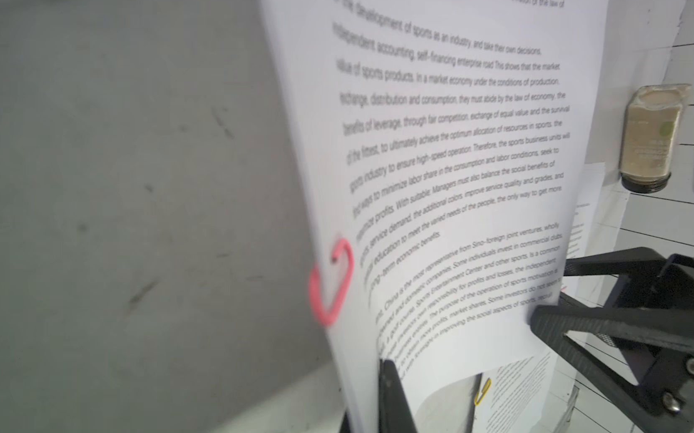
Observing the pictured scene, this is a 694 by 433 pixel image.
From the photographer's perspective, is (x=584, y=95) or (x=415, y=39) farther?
(x=584, y=95)

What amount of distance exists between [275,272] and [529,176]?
0.133 meters

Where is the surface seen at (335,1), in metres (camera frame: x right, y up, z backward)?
(-0.002, 0.048, -0.066)

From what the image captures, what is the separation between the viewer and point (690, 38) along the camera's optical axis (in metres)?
0.368

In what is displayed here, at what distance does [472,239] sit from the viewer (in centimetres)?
13.1

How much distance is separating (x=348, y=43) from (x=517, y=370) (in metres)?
0.283

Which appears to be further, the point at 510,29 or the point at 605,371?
the point at 605,371

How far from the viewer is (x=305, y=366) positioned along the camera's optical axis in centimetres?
9.7

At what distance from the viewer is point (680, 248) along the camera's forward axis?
0.402m

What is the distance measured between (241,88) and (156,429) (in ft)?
0.260

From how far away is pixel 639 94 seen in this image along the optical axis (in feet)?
0.887

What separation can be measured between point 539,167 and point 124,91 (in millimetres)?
166

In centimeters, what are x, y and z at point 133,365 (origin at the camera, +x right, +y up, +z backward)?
(-4.7, -3.1, -6.7)

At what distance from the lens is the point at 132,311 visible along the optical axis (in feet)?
0.210

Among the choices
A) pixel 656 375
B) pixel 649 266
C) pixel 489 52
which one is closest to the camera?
pixel 489 52

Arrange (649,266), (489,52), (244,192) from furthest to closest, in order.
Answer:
(649,266), (489,52), (244,192)

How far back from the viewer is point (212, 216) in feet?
0.223

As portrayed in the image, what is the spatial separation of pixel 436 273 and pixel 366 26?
94mm

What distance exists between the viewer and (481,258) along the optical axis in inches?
5.40

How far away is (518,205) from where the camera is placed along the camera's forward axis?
139mm

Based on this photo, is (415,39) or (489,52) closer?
(415,39)

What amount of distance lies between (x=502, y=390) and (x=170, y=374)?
258 mm

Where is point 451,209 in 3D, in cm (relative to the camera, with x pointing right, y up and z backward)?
(4.5, 0.3, -11.7)
